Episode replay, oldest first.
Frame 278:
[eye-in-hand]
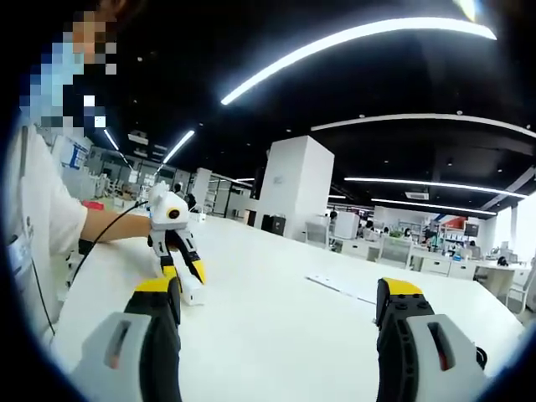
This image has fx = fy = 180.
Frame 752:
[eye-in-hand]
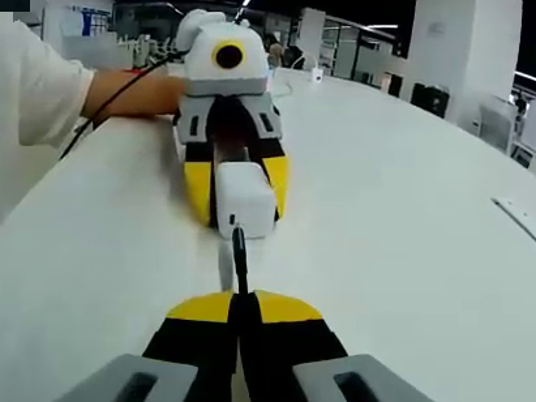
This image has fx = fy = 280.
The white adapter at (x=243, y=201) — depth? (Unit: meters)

0.17 meters

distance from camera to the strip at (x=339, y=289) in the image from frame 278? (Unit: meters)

0.42 meters

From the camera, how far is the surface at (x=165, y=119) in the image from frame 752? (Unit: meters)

0.38 meters

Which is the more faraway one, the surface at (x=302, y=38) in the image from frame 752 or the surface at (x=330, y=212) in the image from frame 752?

the surface at (x=302, y=38) in the image from frame 752

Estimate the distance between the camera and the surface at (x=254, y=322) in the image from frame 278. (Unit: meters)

0.23 meters

